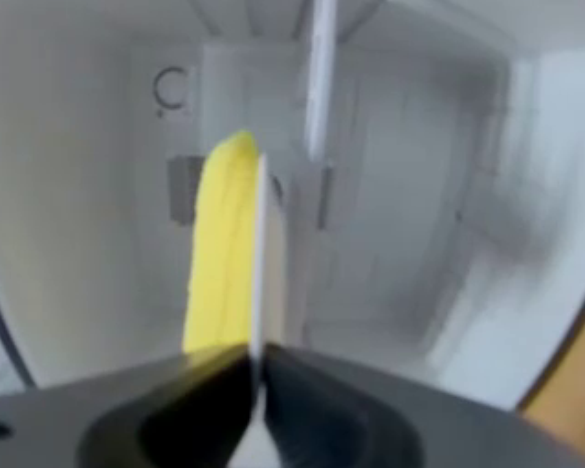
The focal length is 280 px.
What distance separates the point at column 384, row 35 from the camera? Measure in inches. Depth: 7.9 in.
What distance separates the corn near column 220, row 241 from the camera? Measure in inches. Depth: 4.9 in.
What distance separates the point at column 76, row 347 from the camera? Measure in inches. Depth: 7.5 in.
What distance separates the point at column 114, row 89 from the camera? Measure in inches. Depth: 8.5 in.
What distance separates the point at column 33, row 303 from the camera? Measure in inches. Depth: 5.6 in.
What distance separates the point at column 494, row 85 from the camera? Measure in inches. Depth: 8.9 in.
